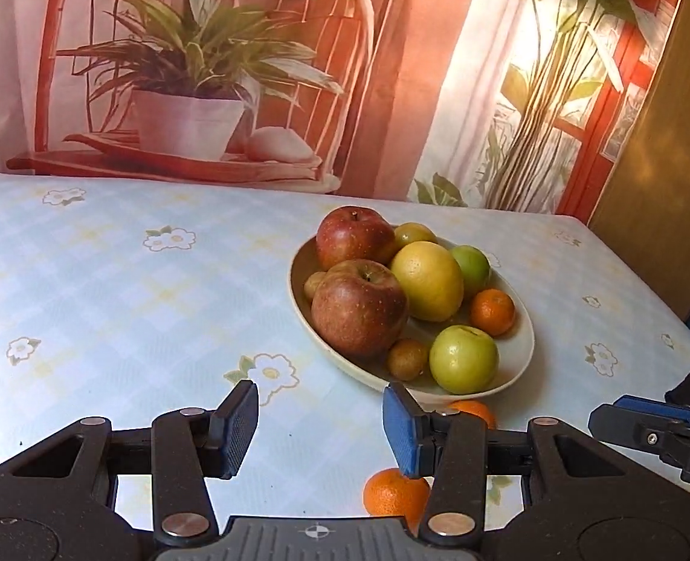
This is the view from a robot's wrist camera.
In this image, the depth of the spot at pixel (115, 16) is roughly 0.406 metres.
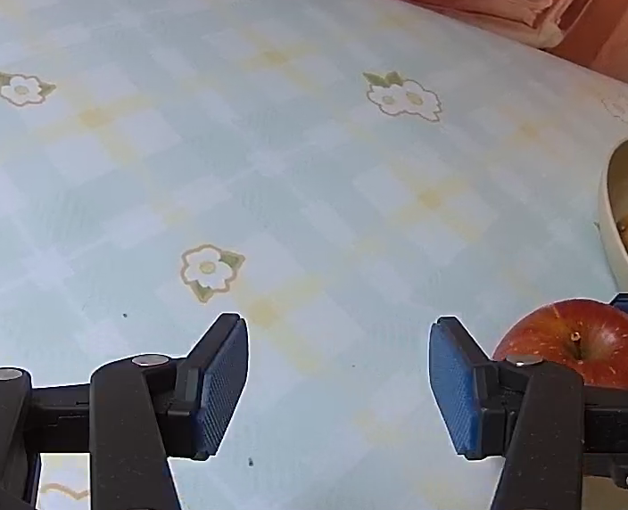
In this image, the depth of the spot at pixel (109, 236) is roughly 0.232 metres.
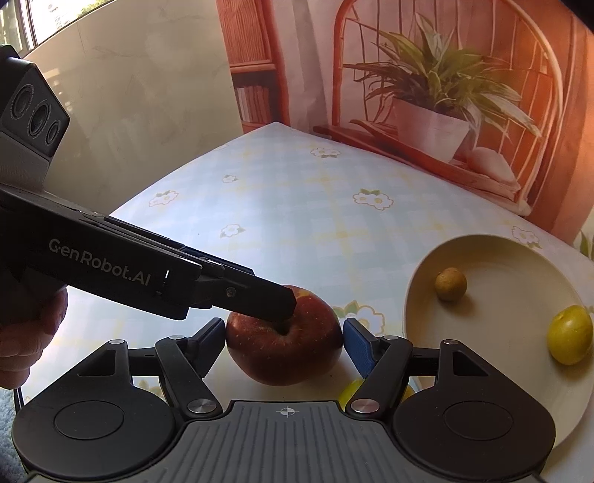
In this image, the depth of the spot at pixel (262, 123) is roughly 0.664 metres.
